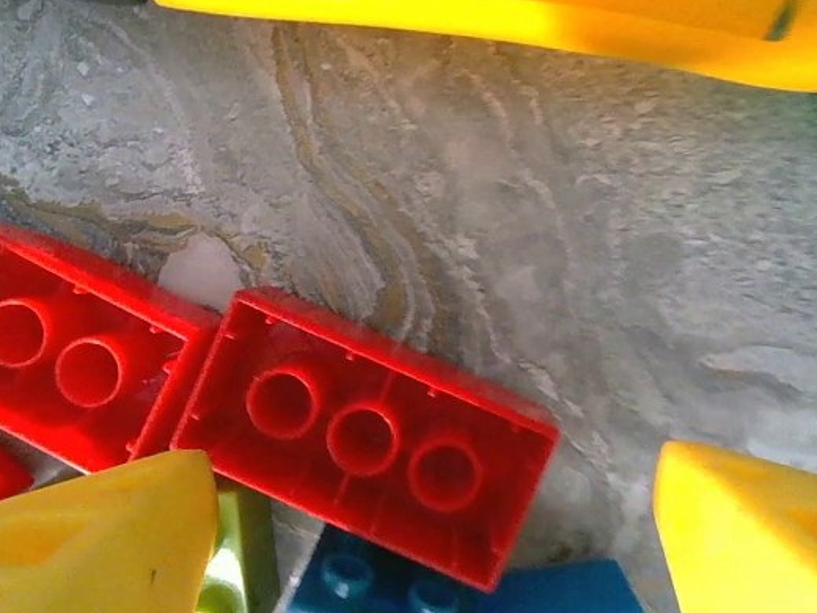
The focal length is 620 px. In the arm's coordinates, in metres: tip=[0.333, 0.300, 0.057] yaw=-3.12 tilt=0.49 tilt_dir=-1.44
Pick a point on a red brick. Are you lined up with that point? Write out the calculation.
Red brick: at (371, 440)
Where the gripper would land: (441, 444)
Error right in the picture: about -0.013 m
Error up in the picture: about -0.001 m
Picture right, in the arm's axes = (cos(yaw), sin(yaw)) = (cos(-3.12), sin(-3.12)) = (-1.000, -0.022)
Picture up, in the arm's axes = (-sin(yaw), cos(yaw)) = (0.022, -1.000)
Move = error right * picture right + error up * picture up = -0.013 * (-1.000, -0.022) + (-0.001) * (0.022, -1.000) = (0.013, 0.001) m
New position = tip + move = (0.333, 0.300) + (0.013, 0.001) = (0.346, 0.301) m
Distance to move = sqrt(0.013^2 + 0.001^2) = 0.013 m
Lined up (within 0.02 m)? 0.013 < 0.02, so yes
